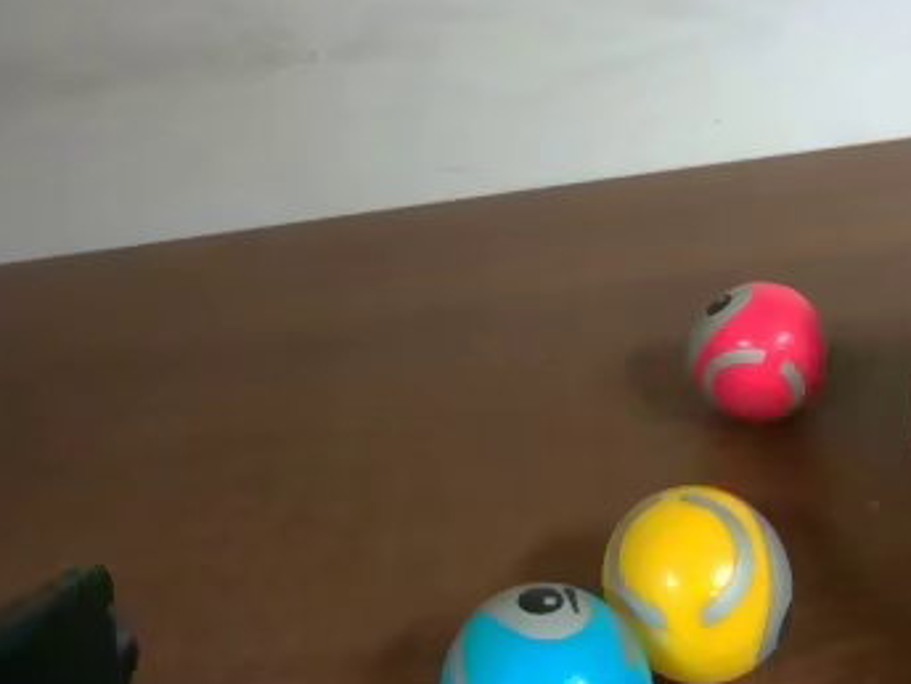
(1) quick check: the red ball seen at (756, 343) or the yellow ball seen at (695, 555) closer to cam?
Solution: yellow ball
(2) In the real world, how wide is the red ball seen at (756, 343), in centimetres? Number only.
Solution: 5.5
